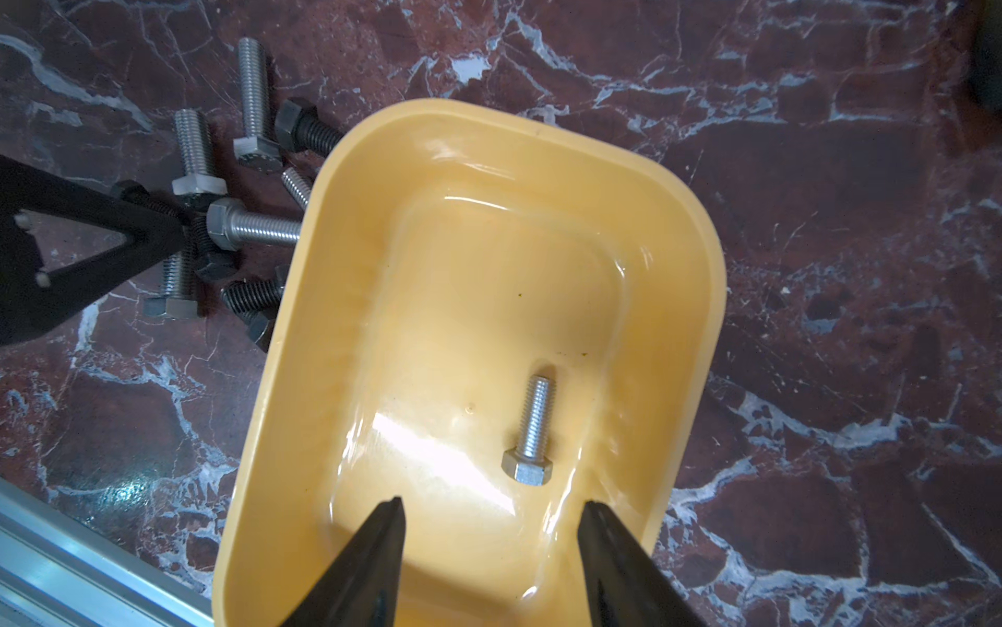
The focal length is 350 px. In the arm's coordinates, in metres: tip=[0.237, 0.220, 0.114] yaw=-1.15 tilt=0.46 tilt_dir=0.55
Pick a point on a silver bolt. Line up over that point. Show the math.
Silver bolt: at (526, 466)
Spot straight below the gripper: (502, 410)
Gap right in the image ≈ 0.013 m
Gap up in the image ≈ -0.020 m
Image right, in the arm's axes = (cos(yaw), sin(yaw)) = (cos(-1.15), sin(-1.15)) = (0.408, -0.913)
Image up, in the arm's axes = (-sin(yaw), cos(yaw)) = (0.913, 0.408)
Move = gap right * image right + gap up * image up = 0.013 * (0.408, -0.913) + (-0.020) * (0.913, 0.408) = (-0.013, -0.020) m
Target = tip + move = (0.237, 0.220) + (-0.013, -0.020) = (0.224, 0.200) m
Length of the move = sqrt((-0.013)^2 + (-0.020)^2) = 0.024 m
Lined up before the move (within 0.02 m)? 0.024 >= 0.02, so no
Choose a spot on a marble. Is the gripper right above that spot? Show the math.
Marble: at (805, 107)
Spot straight below the gripper: (502, 410)
Gap right in the image ≈ 0.163 m
Gap up in the image ≈ 0.155 m
Image right, in the arm's axes = (cos(yaw), sin(yaw)) = (cos(-1.15), sin(-1.15)) = (0.408, -0.913)
Image up, in the arm's axes = (-sin(yaw), cos(yaw)) = (0.913, 0.408)
Move = gap right * image right + gap up * image up = 0.163 * (0.408, -0.913) + 0.155 * (0.913, 0.408) = (0.208, -0.086) m
Target = tip + move = (0.237, 0.220) + (0.208, -0.086) = (0.445, 0.134) m
Length of the move = sqrt(0.208^2 + (-0.086)^2) = 0.225 m
Lined up (within 0.02 m)? 0.225 >= 0.02, so no
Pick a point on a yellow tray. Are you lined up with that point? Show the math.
Yellow tray: at (502, 246)
Spot straight below the gripper: (502, 410)
Gap right in the image ≈ 0.000 m
Gap up in the image ≈ 0.085 m
Image right, in the arm's axes = (cos(yaw), sin(yaw)) = (cos(-1.15), sin(-1.15)) = (0.408, -0.913)
Image up, in the arm's axes = (-sin(yaw), cos(yaw)) = (0.913, 0.408)
Move = gap right * image right + gap up * image up = 0.000 * (0.408, -0.913) + 0.085 * (0.913, 0.408) = (0.078, 0.035) m
Target = tip + move = (0.237, 0.220) + (0.078, 0.035) = (0.315, 0.255) m
Length of the move = sqrt(0.078^2 + 0.035^2) = 0.085 m
Lined up (within 0.02 m)? 0.085 >= 0.02, so no
